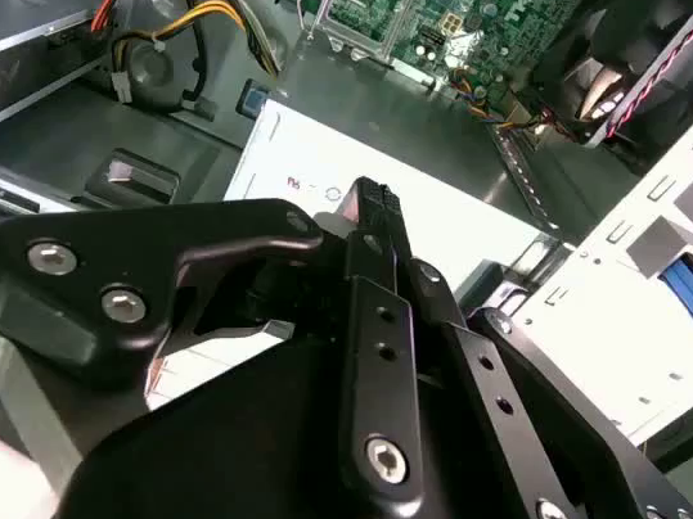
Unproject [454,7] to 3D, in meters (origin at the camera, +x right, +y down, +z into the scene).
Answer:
(0.064, -0.149, 0.294)

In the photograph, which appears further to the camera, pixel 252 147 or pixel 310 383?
pixel 252 147

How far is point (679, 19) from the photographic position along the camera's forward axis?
0.622 ft

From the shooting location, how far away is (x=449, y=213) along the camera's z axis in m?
0.218

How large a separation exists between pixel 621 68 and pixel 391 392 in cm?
19.9

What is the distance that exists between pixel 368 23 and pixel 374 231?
21.3 centimetres

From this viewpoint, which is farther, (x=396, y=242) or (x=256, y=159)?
(x=256, y=159)

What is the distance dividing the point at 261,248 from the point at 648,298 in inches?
17.33

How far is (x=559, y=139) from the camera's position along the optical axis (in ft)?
0.939

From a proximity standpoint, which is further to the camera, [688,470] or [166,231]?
[688,470]

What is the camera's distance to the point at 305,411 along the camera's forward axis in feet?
0.252

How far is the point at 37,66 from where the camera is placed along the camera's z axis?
0.242 metres

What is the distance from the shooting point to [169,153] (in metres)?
0.316

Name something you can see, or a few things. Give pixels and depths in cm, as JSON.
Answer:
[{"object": "white sticker", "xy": [467, 212], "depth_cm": 21.7}]

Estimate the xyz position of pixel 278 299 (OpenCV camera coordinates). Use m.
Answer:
(-0.015, 0.009, 0.111)

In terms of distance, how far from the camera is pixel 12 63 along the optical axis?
219 mm

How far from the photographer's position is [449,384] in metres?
0.094
